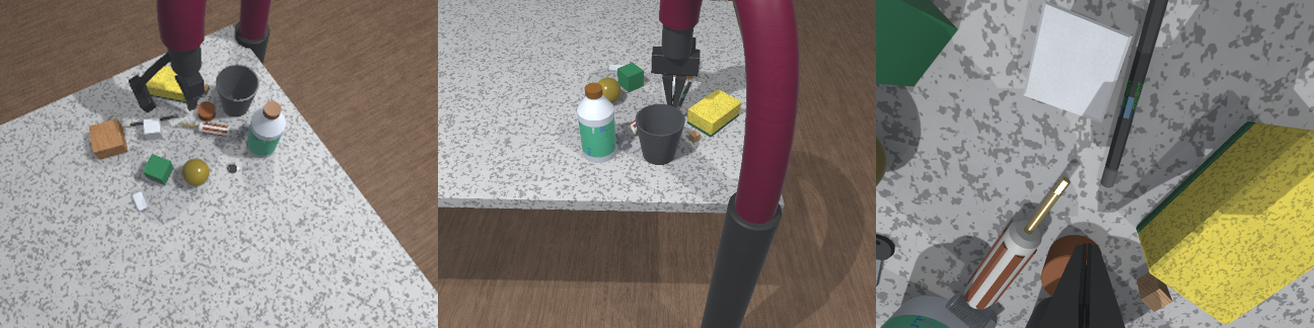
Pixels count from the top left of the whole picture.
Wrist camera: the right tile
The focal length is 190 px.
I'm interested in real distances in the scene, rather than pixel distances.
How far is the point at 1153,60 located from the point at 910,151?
158mm

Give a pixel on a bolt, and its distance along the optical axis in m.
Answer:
(973, 318), 0.152 m

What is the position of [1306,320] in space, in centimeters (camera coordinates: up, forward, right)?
(-13.5, 16.7, 18.1)

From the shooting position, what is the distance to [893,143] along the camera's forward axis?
12.3 cm

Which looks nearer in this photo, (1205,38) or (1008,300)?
(1205,38)

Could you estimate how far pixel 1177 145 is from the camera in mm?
121

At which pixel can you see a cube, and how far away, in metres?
(893, 31), 0.080 metres

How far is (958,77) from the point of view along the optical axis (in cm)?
11.1

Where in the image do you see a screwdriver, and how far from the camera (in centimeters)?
(1009, 255), 11.9 centimeters

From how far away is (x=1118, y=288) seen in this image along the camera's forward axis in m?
0.158

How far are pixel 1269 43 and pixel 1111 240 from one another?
15.1cm

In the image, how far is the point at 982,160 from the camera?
12.6 centimetres

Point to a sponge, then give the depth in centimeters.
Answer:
(1248, 219), 9.2 centimeters

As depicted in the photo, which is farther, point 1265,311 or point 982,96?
point 1265,311

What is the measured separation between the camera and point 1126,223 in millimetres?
139

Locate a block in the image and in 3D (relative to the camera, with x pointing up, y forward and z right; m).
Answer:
[1153,291], at (-0.091, 0.137, 0.041)

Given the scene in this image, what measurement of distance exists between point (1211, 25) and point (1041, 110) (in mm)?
102

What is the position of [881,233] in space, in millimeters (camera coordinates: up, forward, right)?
(-51, 144, -156)

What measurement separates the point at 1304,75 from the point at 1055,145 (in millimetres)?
148

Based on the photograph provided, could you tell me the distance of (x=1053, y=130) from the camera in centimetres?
11.9

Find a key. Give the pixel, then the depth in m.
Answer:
(877, 254), 0.146 m

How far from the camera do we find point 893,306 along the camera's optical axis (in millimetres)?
167

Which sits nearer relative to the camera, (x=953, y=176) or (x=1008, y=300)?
(x=953, y=176)
